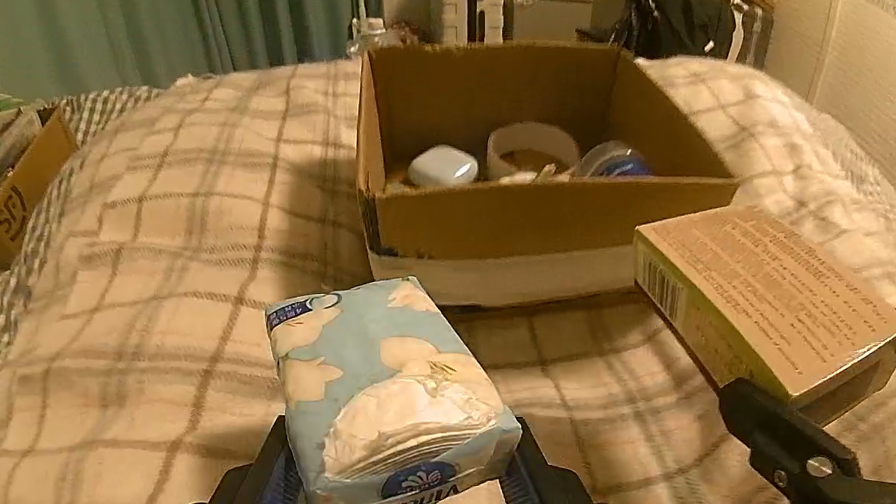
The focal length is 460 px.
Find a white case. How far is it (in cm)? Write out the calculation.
Pixel: (442, 167)
Edges: (409, 166), (477, 166)
Span in pixels = 477 - 409 = 68 px
True span: about 5.4 cm
Depth = focal length * true span / span in pixels = 460 * 5.4 / 68 = 36.5 cm
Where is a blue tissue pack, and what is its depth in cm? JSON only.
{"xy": [378, 390], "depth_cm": 10.1}
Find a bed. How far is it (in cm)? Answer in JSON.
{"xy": [156, 262], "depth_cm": 25.3}
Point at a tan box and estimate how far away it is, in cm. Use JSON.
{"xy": [769, 301], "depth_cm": 11.4}
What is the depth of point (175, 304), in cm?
22.3
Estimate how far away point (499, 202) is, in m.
0.21
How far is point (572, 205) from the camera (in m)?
0.21
